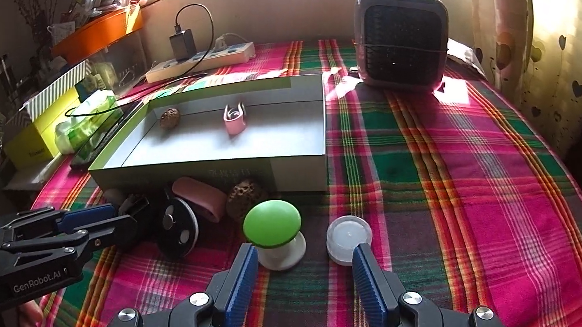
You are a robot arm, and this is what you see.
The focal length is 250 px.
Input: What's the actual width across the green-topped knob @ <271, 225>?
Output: approximately 3.3 cm
